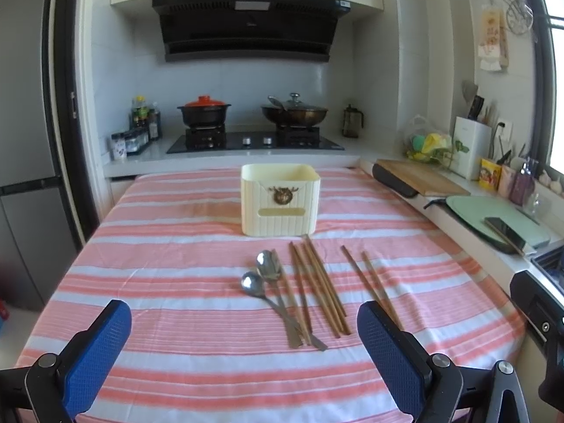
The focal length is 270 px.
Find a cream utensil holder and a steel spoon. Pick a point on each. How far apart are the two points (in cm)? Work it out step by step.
Cream utensil holder: pixel (278, 194), depth ≈ 52.2 cm
Steel spoon: pixel (251, 282), depth ≈ 41.2 cm
Difference in the image plane ≈ 16.0 cm
Depth difference = 52.2 - 41.2 = 11.0 cm
Total distance = √(difference in the image plane² + depth difference²) = √(16.0² + 11.0²) = 19.4 cm
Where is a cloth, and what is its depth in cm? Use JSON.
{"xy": [205, 390], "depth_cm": 26.5}
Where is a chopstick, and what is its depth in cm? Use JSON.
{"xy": [328, 286], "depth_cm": 42.2}
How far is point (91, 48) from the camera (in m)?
0.706
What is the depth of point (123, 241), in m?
0.554
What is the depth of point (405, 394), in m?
0.062
